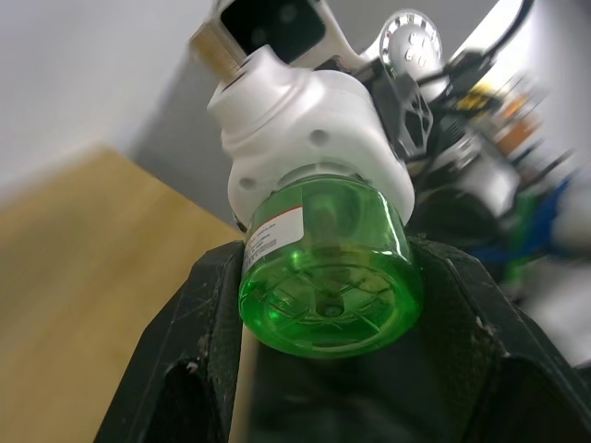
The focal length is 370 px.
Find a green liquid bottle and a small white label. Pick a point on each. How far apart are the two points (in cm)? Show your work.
Green liquid bottle: pixel (331, 286), depth ≈ 8.1 cm
Small white label: pixel (283, 230), depth ≈ 8.4 cm
Difference in the image plane ≈ 1.6 cm
Depth difference = 8.4 - 8.1 = 0.3 cm
Distance = √(difference in the image plane² + depth difference²) = √(1.6² + 0.3²) = 1.6 cm
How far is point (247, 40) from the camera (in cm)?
15.8
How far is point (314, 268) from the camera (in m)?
0.077
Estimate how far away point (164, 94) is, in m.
0.620
